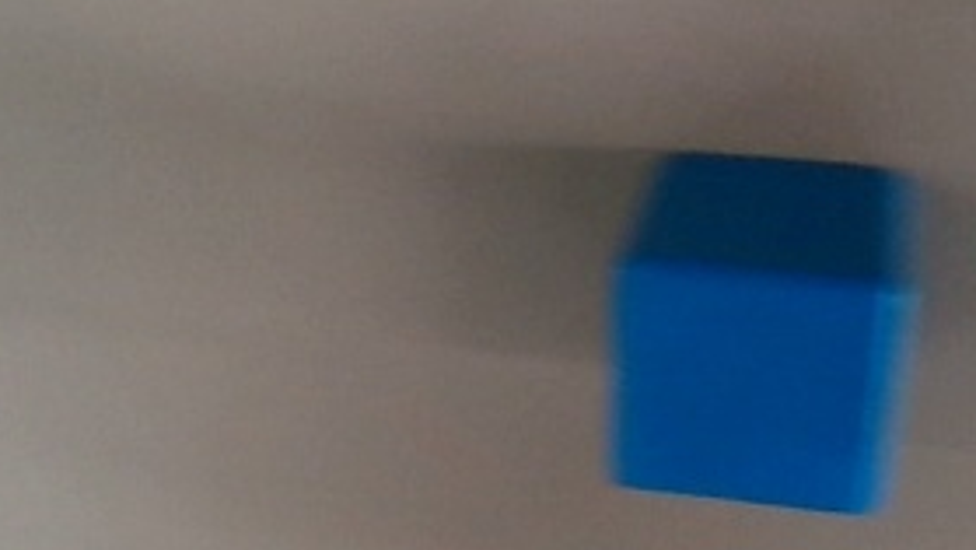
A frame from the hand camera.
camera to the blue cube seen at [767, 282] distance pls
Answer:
That's 23.1 centimeters.
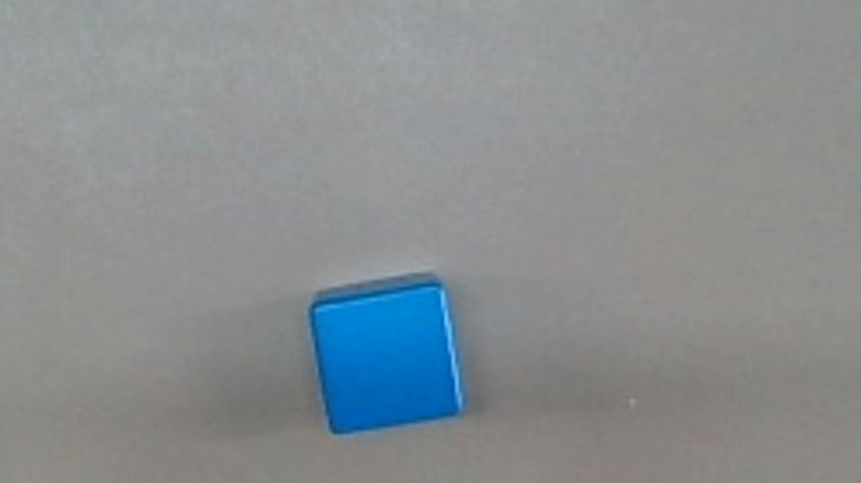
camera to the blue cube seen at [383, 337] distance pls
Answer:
That's 49.1 centimeters.
